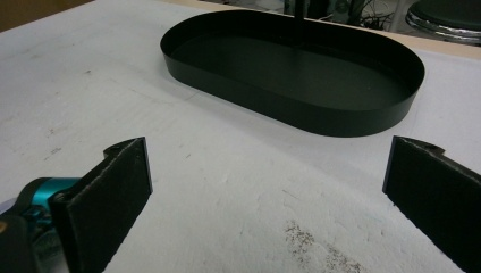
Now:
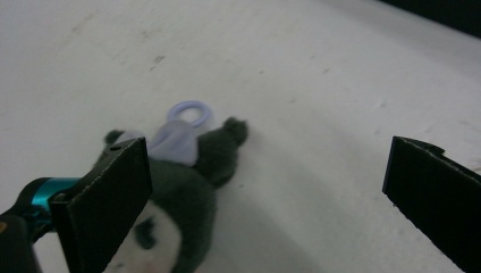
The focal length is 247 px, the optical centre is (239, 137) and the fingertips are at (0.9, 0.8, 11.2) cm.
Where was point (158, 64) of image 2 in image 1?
[53, 154]
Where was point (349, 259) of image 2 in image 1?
out of view
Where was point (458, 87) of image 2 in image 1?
[284, 164]
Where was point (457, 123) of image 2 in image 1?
[281, 192]
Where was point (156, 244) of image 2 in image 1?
out of view
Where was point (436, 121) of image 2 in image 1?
[265, 191]
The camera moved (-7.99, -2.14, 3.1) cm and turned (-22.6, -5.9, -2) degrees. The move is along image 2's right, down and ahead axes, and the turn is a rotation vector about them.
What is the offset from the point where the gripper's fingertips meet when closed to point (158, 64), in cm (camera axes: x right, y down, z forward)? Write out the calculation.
In image 1: (53, 154)
Lens distortion: small
With the camera's turn undone = (53, 154) rotated by (22.6, 5.9, 2) degrees = (83, 50)
Disparity in x = 83 − 158 = -75 px
Pixels from centre = 83 − 239 = -156 px
Depth = (focal length × move right − pixels from centre × move ahead) ÷ disparity = (247 × (-7.99) − (-156) × 3.1) ÷ (-75) = (-1973.53 − (-483.6)) ÷ (-75) = -1489.93 ÷ (-75) = 19.9 cm
Right of the camera = (x − centre x) × depth ÷ focal length = (158 − 239) × 19.9 ÷ 247 = -6.5 cm
Down from the camera = (y − centre y) × depth ÷ focal length = (64 − 137) × 19.9 ÷ 247 = -5.9 cm
From the fingertips = (right, down, depth) − fingertips = (-6.5, -5.9, 19.9) − (0.9, 0.8, 11.2) = (-7.4, -6.7, 8.7) cm
If I closed now, would that point be between the fingertips? no
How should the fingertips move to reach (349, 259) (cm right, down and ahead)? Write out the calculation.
In image 1: out of view, so can't triangulate
Depth ≈ 12.4 cm
Right of the camera = (x − centre x) × depth ÷ focal length = (349 − 239) × 12.4 ÷ 247 = 5.5 cm
Down from the camera = (y − centre y) × depth ÷ focal length = (259 − 137) × 12.4 ÷ 247 = 6.1 cm
From the fingertips = (right, down, depth) − fingertips = (5.5, 6.1, 12.4) − (0.9, 0.8, 11.2) = (4.6, 5.3, 1.2) cm
If I closed now, would that point be between the fingertips? no
